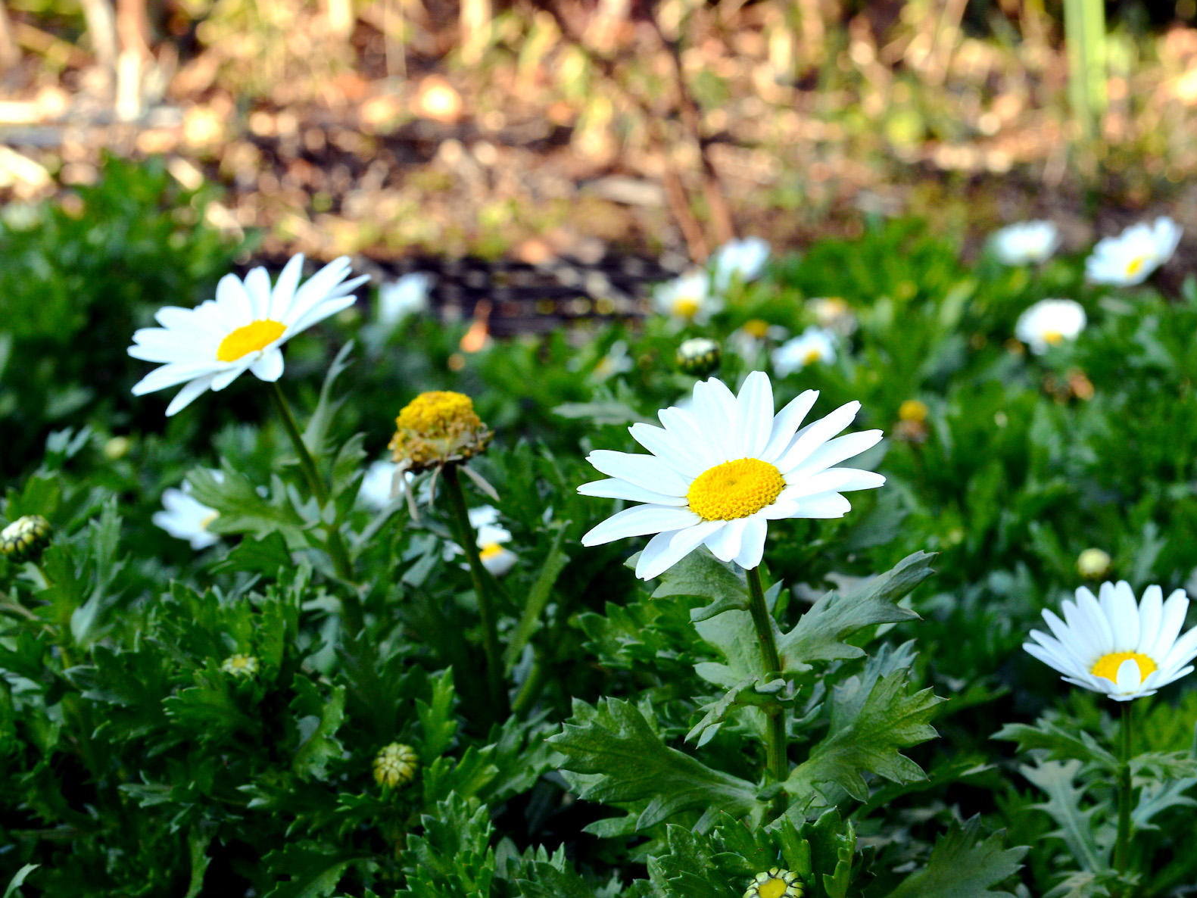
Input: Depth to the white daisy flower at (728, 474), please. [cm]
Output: Measured from the camera, the white daisy flower at (728, 474) is 24.2 centimetres away.
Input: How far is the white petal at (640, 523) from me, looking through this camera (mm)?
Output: The white petal at (640, 523) appears at a camera distance of 234 millimetres.
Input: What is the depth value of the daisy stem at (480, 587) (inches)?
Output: The estimated depth of the daisy stem at (480, 587) from the camera is 11.6 inches.
